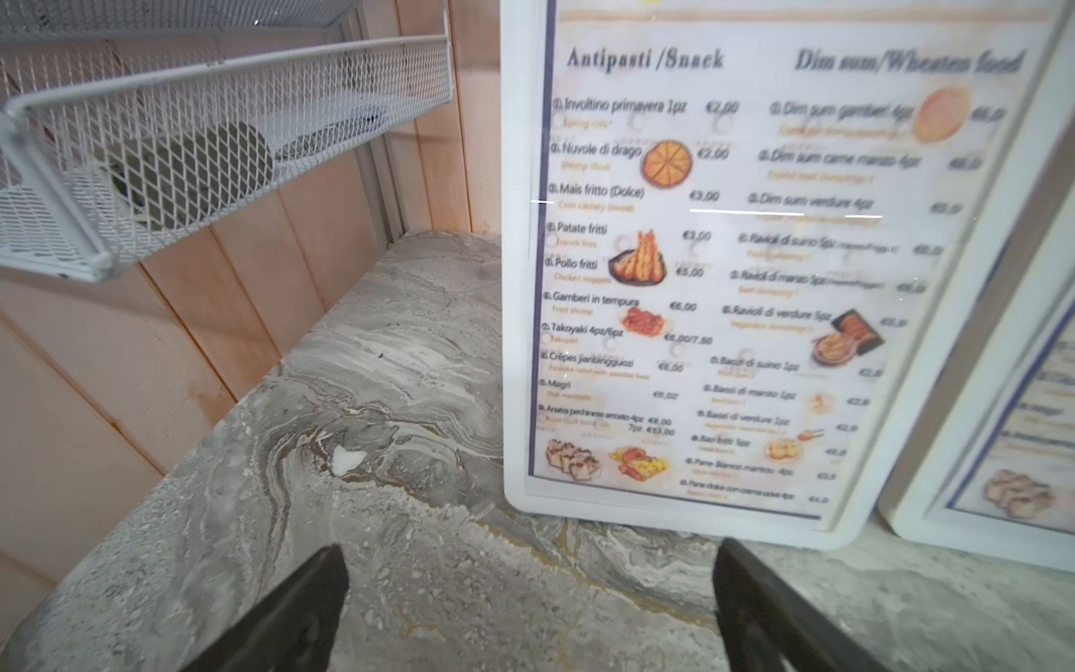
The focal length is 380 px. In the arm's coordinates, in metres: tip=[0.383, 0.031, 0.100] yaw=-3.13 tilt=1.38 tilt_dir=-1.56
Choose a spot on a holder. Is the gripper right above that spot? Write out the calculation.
Holder: at (515, 290)
Spot straight below the gripper: (535, 665)
Error right in the picture ≈ -0.004 m
Error up in the picture ≈ 0.086 m
Picture right, in the arm's axes = (cos(yaw), sin(yaw)) = (cos(-3.13), sin(-3.13)) = (-1.000, -0.012)
Picture up, in the arm's axes = (-sin(yaw), cos(yaw)) = (0.012, -1.000)
Move = error right × picture right + error up × picture up = -0.004 × (-1.000, -0.012) + 0.086 × (0.012, -1.000) = (0.005, -0.086) m
Goal = tip + move = (0.383, 0.031) + (0.005, -0.086) = (0.388, -0.055) m
Distance to move = √(0.005² + (-0.086)²) = 0.086 m
Lined up (within 0.02 m)? 0.086 ≥ 0.02, so no
